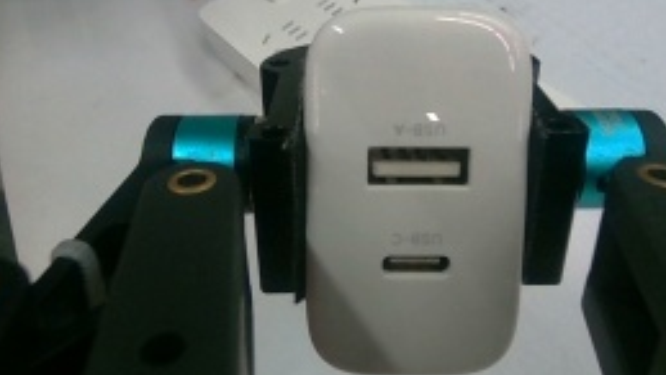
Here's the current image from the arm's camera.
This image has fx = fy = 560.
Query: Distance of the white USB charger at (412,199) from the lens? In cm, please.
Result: 9.0
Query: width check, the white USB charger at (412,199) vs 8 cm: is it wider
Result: No.
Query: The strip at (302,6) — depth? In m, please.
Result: 0.317
